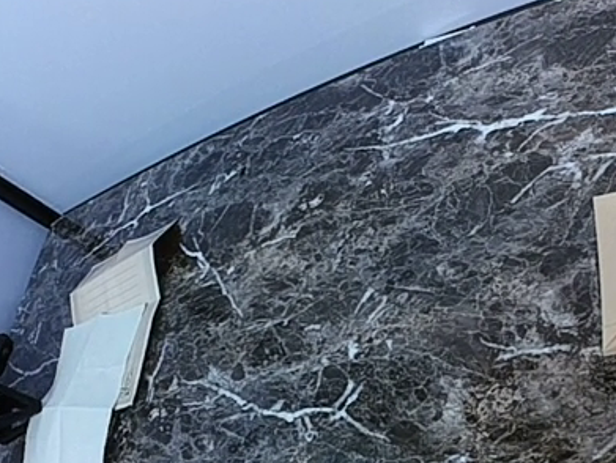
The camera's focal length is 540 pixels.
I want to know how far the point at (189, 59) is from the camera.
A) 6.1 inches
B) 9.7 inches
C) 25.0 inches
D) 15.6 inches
C)

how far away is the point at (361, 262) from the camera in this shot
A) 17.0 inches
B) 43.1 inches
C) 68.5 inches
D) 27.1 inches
A)

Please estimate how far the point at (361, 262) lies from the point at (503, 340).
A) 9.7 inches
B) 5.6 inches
B)

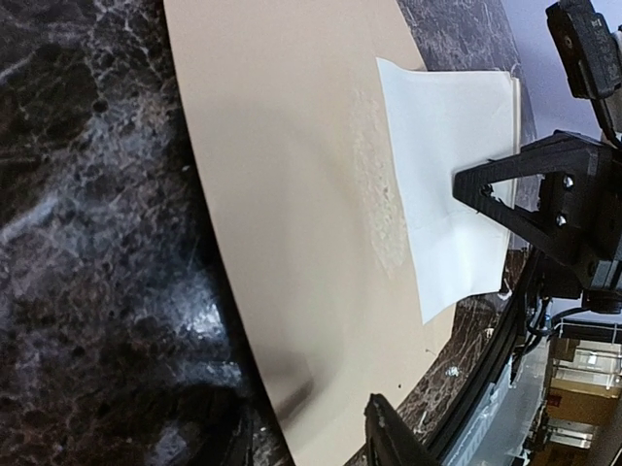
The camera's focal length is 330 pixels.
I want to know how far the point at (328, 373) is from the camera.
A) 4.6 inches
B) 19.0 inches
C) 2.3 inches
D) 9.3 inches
A)

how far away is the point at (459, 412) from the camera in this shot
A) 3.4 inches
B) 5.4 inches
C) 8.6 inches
C)

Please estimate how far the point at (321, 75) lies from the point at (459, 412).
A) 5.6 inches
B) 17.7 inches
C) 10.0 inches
C)

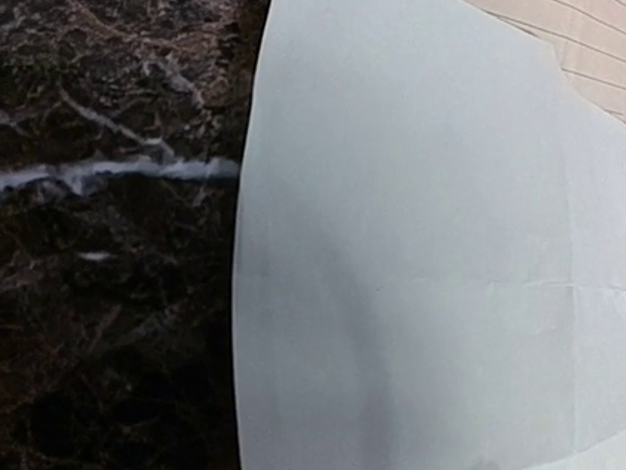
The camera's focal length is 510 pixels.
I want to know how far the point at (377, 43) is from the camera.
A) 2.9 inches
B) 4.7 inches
B)

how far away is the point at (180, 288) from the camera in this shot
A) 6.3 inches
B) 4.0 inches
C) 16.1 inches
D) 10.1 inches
B)

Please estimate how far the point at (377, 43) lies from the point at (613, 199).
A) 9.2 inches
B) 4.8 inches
B)

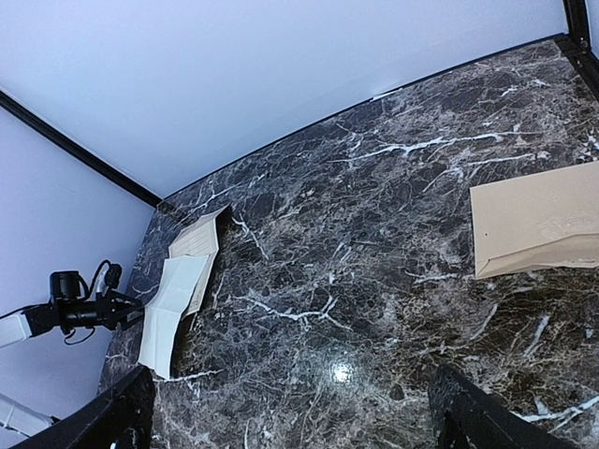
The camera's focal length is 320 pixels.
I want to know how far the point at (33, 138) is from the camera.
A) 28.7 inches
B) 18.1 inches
A)

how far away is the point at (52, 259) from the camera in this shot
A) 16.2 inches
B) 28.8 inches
B)

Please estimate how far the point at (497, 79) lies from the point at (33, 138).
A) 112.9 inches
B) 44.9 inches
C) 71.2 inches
B)

